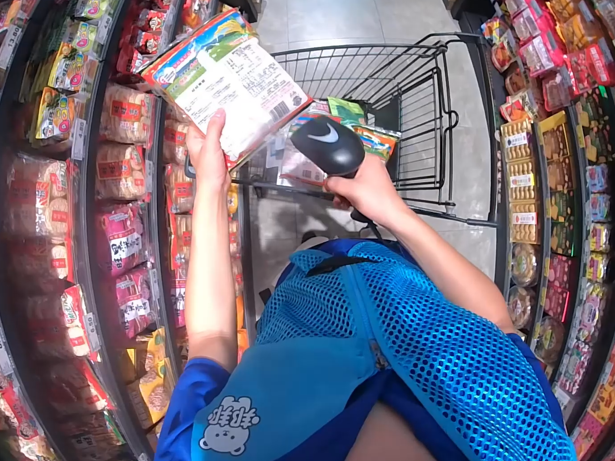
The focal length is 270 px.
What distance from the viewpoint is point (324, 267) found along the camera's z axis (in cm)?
43.8

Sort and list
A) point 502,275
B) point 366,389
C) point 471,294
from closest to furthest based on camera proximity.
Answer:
point 366,389 → point 471,294 → point 502,275

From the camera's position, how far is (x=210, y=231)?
379mm

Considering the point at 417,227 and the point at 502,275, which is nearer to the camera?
the point at 417,227

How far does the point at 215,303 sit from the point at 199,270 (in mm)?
53

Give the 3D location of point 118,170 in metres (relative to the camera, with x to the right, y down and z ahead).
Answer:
(-0.503, -0.155, 0.588)

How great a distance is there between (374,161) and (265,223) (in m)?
1.125

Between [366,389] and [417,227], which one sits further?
[417,227]

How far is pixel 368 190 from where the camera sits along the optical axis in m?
0.333

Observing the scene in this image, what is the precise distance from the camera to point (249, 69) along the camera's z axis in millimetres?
342

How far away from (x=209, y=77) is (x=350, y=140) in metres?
0.219

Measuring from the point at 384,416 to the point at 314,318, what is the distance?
0.165m

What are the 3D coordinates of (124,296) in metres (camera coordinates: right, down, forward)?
(-0.457, 0.174, 0.564)

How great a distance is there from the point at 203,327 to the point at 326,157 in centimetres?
29.2

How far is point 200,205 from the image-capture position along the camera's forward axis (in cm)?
37.5

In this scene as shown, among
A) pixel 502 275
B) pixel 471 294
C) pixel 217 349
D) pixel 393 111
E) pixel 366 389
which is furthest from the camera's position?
pixel 502 275

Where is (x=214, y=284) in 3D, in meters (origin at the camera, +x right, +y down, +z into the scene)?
(-0.134, 0.079, 0.376)

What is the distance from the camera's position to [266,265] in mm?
1466

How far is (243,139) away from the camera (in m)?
0.385

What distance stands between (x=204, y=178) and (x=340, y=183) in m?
0.192

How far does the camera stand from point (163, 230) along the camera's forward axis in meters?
0.753

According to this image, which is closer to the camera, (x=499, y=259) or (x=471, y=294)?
(x=471, y=294)

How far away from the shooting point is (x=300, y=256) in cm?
47.6
